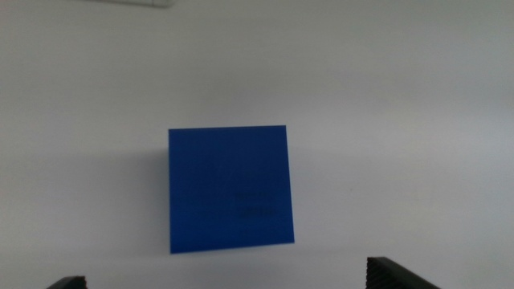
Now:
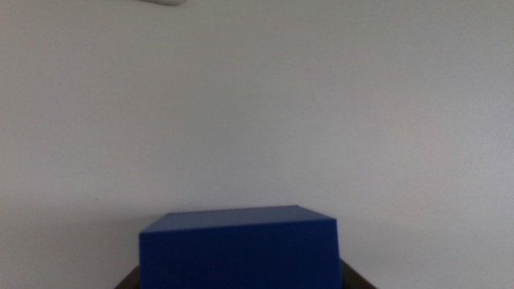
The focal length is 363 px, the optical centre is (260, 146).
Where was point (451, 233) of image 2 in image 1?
[390, 132]
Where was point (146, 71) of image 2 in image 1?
[167, 31]
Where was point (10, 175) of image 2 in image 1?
[76, 109]
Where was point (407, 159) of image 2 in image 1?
[355, 81]
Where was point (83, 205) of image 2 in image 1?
[129, 126]
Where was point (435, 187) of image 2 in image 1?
[376, 100]
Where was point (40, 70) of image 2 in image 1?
[94, 35]
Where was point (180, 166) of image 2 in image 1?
[194, 96]
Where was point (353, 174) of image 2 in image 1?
[317, 94]
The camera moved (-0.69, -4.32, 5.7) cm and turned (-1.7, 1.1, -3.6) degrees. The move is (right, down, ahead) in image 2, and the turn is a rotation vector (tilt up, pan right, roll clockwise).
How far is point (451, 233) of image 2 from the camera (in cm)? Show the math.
Same point in image 1: (390, 132)
Lens distortion: small
Without the rotation = (390, 132) rotated by (1.7, -1.1, 3.6) degrees = (383, 129)
Shift in y = 129 - 233 = -104 px
Pixels from centre = 129 - 146 = -17 px
Depth = (focal length * move down - pixels from centre * move ahead) / shift = (363 * (-4.32) - (-17) * 5.7) / (-104) = (-1568.16 - (-96.9)) / (-104) = -1471.26 / (-104) = 14.1 cm
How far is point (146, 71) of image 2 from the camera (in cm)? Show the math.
Same point in image 1: (167, 31)
Lens distortion: small
Without the rotation = (167, 31) rotated by (1.7, -1.1, 3.6) degrees = (166, 12)
Shift in y = 12 - 71 = -59 px
Pixels from centre = 12 - 146 = -134 px
Depth = (focal length * move down - pixels from centre * move ahead) / shift = (363 * (-4.32) - (-134) * 5.7) / (-59) = (-1568.16 - (-763.8)) / (-59) = -804.36 / (-59) = 13.6 cm
